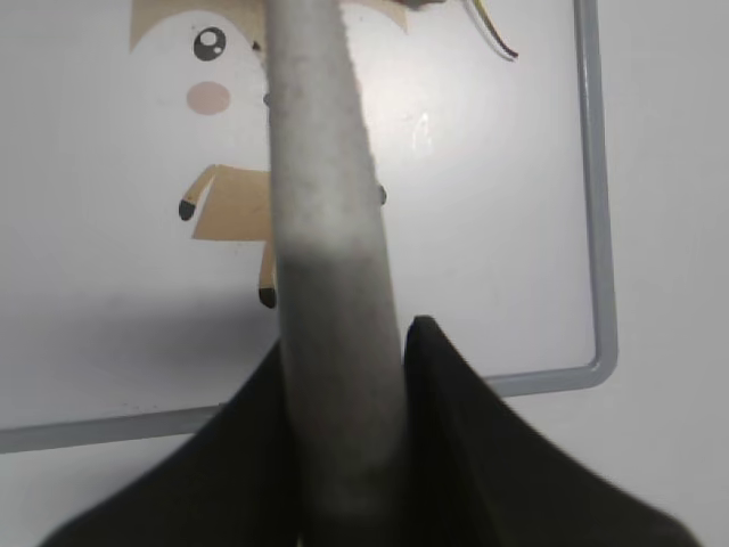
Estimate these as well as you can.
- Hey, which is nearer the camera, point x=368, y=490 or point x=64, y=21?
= point x=368, y=490
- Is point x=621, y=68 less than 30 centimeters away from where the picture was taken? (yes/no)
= yes
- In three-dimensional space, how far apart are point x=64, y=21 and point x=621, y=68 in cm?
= 18.4
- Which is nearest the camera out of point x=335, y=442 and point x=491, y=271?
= point x=335, y=442
